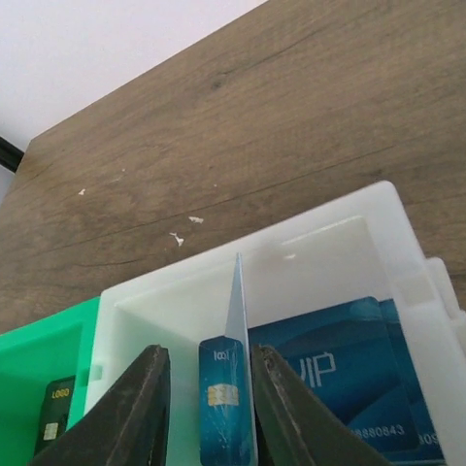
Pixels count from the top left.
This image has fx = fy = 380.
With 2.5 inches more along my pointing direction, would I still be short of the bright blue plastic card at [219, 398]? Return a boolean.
False
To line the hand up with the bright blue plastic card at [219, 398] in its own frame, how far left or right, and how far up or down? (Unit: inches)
0.2 inches right, 2.3 inches down
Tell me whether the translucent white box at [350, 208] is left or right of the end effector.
Right
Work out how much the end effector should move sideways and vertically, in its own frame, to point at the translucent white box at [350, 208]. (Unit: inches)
1.6 inches right, 1.2 inches up
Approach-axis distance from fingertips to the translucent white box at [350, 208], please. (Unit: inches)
1.3 inches
